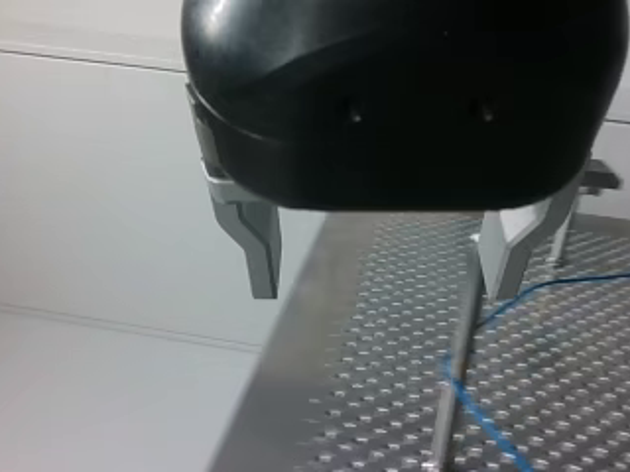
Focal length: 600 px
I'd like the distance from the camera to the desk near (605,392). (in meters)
0.429 metres
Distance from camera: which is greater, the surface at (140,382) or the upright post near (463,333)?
the surface at (140,382)
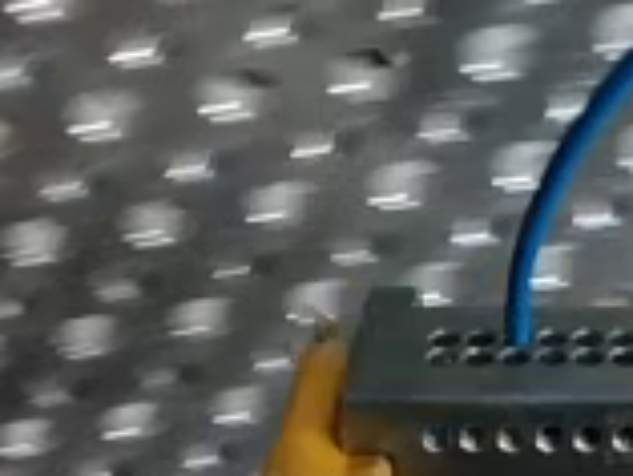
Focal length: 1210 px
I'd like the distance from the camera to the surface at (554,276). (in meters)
0.199 metres
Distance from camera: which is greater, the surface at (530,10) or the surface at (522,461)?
the surface at (530,10)
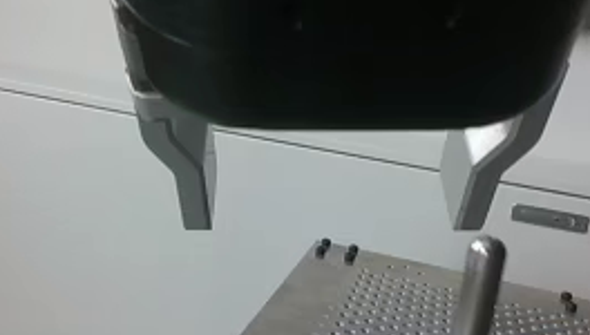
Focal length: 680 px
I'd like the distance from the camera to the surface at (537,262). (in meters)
1.118 metres
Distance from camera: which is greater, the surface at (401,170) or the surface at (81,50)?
the surface at (81,50)
